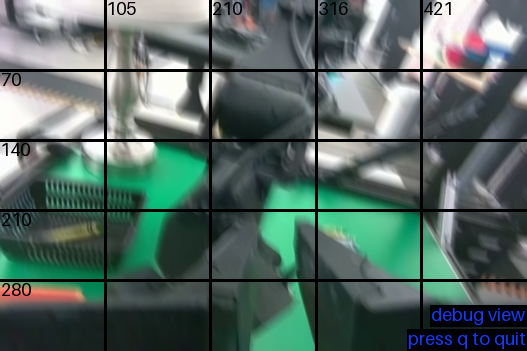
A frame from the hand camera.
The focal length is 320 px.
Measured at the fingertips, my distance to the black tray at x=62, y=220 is forty-three centimetres.
